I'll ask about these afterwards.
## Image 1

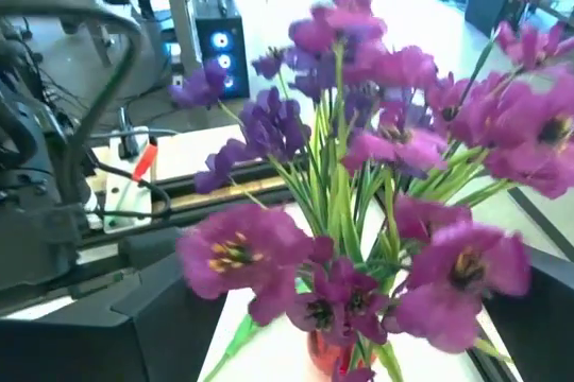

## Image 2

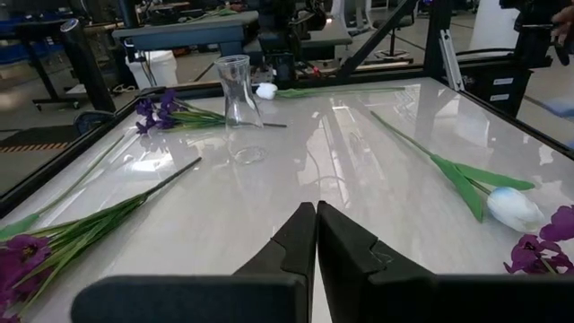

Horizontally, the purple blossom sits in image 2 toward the right.
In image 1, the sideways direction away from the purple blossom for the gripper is right.
